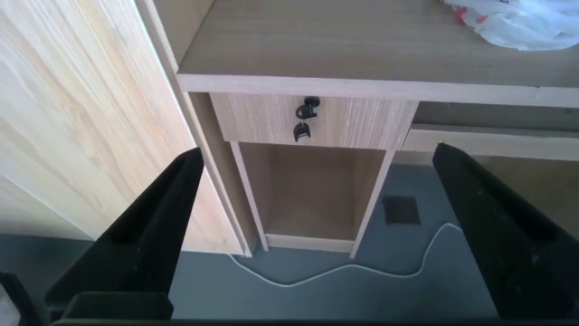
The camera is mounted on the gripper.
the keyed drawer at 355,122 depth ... 47.0 centimetres
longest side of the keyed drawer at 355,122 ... 30.0 centimetres
